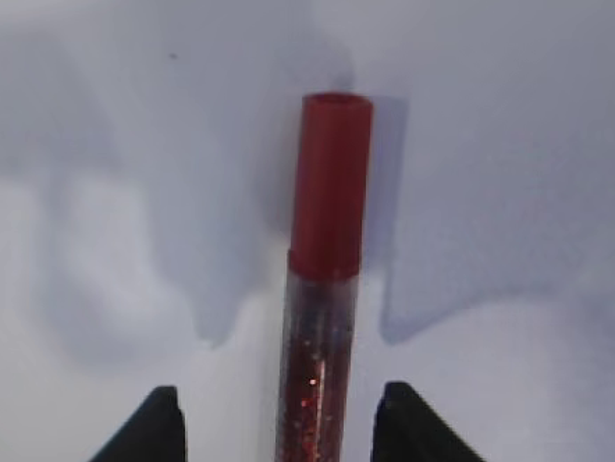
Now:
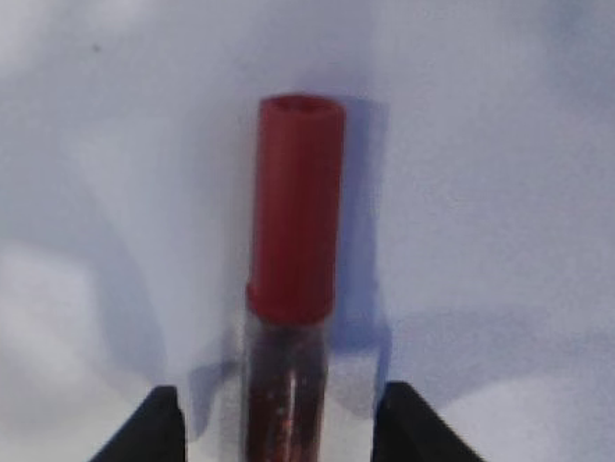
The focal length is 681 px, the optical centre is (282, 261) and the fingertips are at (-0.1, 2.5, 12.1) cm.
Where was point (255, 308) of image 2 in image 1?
[295, 267]
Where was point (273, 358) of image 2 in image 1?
[310, 310]
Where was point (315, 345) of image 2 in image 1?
[345, 300]
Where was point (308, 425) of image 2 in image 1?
[338, 370]
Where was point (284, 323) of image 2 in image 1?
[319, 280]
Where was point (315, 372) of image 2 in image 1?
[344, 323]
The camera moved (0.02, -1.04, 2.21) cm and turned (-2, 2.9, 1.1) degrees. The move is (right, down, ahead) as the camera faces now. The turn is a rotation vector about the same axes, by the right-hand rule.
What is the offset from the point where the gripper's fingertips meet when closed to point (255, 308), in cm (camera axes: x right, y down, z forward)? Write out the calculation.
In image 1: (295, 267)
Lens distortion: small
With the camera's turn undone = (295, 267) rotated by (2, -2.9, -1.1) degrees = (260, 243)
Shift in y = 243 - 308 = -65 px
Pixels from centre = 243 - 261 = -18 px
Depth = (focal length × move down - pixels from centre × move ahead) / shift = (681 × (-1.04) - (-18) × 2.21) / (-65) = (-708.24 - (-39.78)) / (-65) = -668.46 / (-65) = 10.3 cm
Right of the camera = (x - centre x) × depth / focal length = (255 - 282) × 10.3 / 681 = -0.4 cm
Down from the camera = (y - centre y) × depth / focal length = (308 - 261) × 10.3 / 681 = 0.7 cm
Offset = (right, down, depth) - fingertips = (-0.4, 0.7, 10.3) - (-0.1, 2.5, 12.1) = (-0.3, -1.8, -1.8) cm
Would closing now pinch that exact spot? no
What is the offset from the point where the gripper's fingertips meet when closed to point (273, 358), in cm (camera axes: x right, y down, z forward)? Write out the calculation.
In image 1: (310, 310)
Lens distortion: small
With the camera's turn undone = (310, 310) rotated by (2, -2.9, -1.1) degrees = (276, 286)
Shift in y = 286 - 358 = -72 px
Pixels from centre = 286 - 261 = 25 px
Depth = (focal length × move down - pixels from centre × move ahead) / shift = (681 × (-1.04) - 25 × 2.21) / (-72) = (-708.24 - 55.25) / (-72) = -763.49 / (-72) = 10.6 cm
Right of the camera = (x - centre x) × depth / focal length = (273 - 282) × 10.6 / 681 = -0.1 cm
Down from the camera = (y - centre y) × depth / focal length = (358 - 261) × 10.6 / 681 = 1.5 cm
Offset = (right, down, depth) - fingertips = (-0.1, 1.5, 10.6) - (-0.1, 2.5, 12.1) = (0.0, -1.0, -1.5) cm
Would closing now pinch that exact spot? maybe
